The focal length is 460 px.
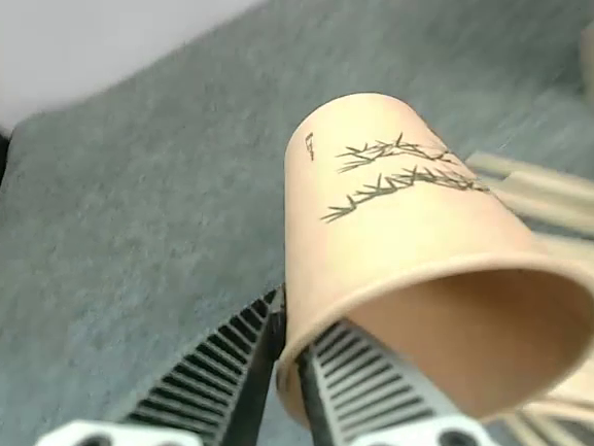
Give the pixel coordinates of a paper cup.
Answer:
[423,277]

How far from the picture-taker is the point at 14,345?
446mm

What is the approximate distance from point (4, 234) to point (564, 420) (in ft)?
1.824

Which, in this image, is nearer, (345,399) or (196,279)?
(345,399)

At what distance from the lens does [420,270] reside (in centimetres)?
8.9

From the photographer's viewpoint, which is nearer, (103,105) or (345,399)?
(345,399)

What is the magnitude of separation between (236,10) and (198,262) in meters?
0.268

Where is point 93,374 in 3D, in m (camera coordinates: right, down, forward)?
(-0.170, 0.126, 0.389)

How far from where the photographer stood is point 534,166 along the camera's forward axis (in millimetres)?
288

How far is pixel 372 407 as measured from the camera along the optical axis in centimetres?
8.4

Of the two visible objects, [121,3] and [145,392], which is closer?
[145,392]

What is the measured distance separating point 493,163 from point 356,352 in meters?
0.242

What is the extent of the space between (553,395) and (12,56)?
1.899 feet

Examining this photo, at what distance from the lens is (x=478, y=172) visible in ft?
0.994

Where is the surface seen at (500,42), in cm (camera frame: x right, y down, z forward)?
(14.3, -12.7, 32.9)

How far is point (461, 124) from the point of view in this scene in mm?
321

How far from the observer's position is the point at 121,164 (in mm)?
476

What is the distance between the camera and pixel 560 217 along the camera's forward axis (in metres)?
0.271
